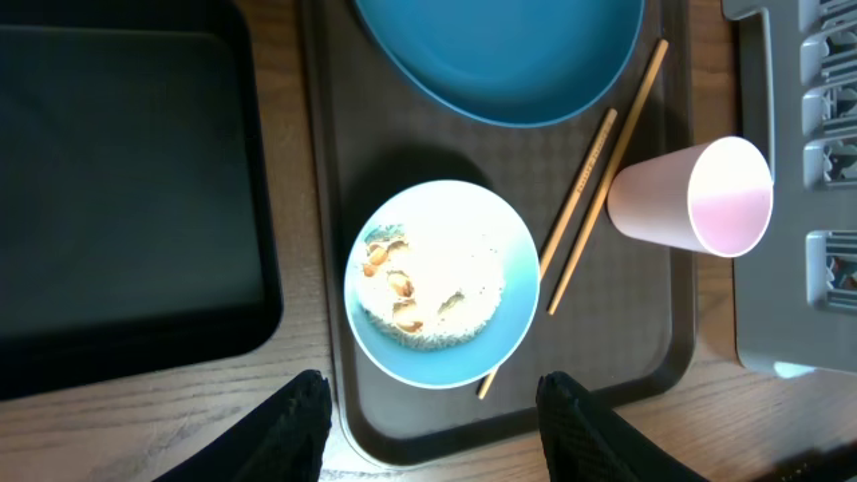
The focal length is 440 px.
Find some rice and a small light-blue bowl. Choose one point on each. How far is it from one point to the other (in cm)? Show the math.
Rice: pixel (430, 279), depth: about 28.0 cm
Small light-blue bowl: pixel (445, 205), depth: about 26.6 cm
Offset in the image plane: about 4.7 cm
Depth offset = 28.0 - 26.6 = 1.4 cm
Straight-line distance = sqrt(offset in the image plane^2 + depth offset^2) = sqrt(4.7^2 + 1.4^2) = 4.9 cm
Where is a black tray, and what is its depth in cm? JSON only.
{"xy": [141, 273], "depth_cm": 23.6}
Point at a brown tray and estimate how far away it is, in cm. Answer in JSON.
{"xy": [394, 142], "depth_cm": 28.2}
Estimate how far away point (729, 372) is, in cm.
40.3
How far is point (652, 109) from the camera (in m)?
0.35
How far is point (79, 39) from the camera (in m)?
0.22
